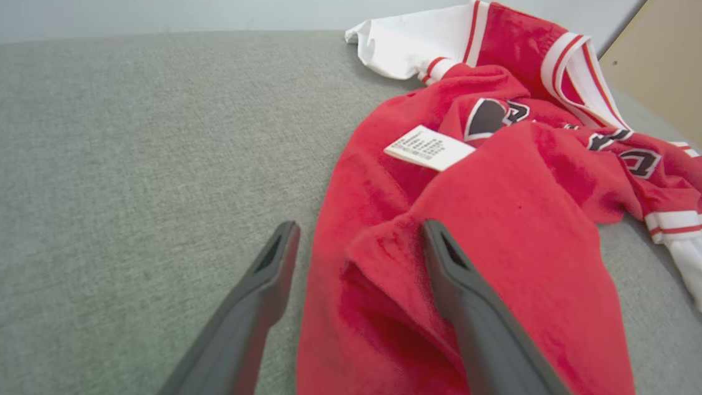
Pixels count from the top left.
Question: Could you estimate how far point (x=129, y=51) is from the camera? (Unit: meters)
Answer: 0.197

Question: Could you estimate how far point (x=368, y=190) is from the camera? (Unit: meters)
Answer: 0.125

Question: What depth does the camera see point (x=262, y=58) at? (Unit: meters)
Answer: 0.222

